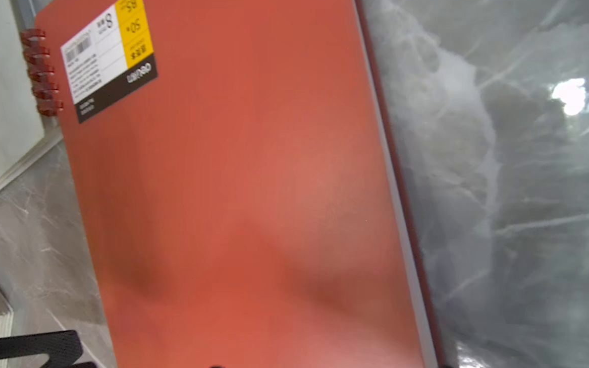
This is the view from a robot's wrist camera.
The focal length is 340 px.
### Please report the distance between the lens and the spot at x=138, y=34. Roughly is fine.
I'd say 17 cm.

### What distance separates the spot at x=535, y=267 from the camera? Roughly is fine.
Close to 9 cm.

### Which is the far one, the spot at x=560, y=102 or the spot at x=111, y=254?
The spot at x=111, y=254, it's more distant.

